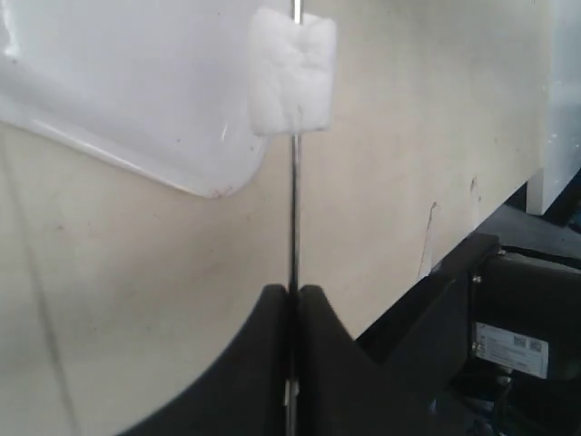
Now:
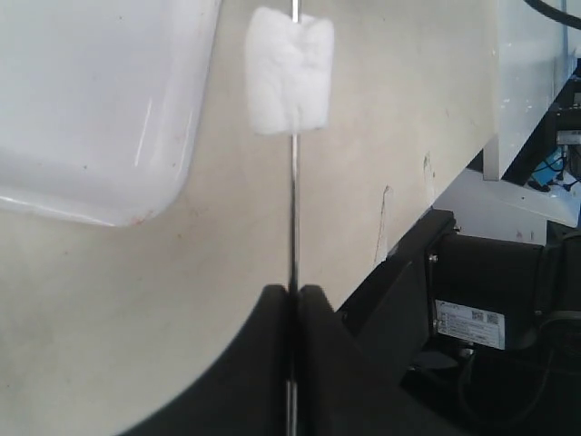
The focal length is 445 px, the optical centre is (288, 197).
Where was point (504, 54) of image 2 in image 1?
[553, 89]
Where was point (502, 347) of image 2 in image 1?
[544, 376]
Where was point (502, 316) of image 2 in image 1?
[546, 344]
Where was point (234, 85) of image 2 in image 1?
hidden
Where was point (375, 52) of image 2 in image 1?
[432, 70]
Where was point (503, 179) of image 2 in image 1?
[545, 216]
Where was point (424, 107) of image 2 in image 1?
[474, 130]
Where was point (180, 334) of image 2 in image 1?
[240, 310]
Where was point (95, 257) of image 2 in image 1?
[179, 222]
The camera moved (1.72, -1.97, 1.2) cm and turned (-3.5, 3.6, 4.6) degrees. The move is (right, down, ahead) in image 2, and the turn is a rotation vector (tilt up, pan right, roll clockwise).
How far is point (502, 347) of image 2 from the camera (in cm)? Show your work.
In image 1: (544, 376)
Lens distortion: small
Corrected for the turn = (544, 376) rotated by (3.5, -3.6, -4.6) degrees = (515, 321)
Shift in y = 321 − 347 = -26 px
Pixels from centre = 321 − 197 = 124 px
Depth = (focal length × move down − pixels from centre × move ahead) ÷ shift = (445 × (-1.97) − 124 × 1.2) ÷ (-26) = (-876.65 − 148.8) ÷ (-26) = -1025.45 ÷ (-26) = 39.4 cm
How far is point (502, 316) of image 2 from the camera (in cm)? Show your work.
In image 1: (546, 344)
Lens distortion: small
Corrected for the turn = (546, 344) rotated by (3.5, -3.6, -4.6) degrees = (515, 291)
Shift in y = 291 − 316 = -25 px
Pixels from centre = 291 − 197 = 94 px
Depth = (focal length × move down − pixels from centre × move ahead) ÷ shift = (445 × (-1.97) − 94 × 1.2) ÷ (-25) = (-876.65 − 112.8) ÷ (-25) = -989.45 ÷ (-25) = 39.6 cm
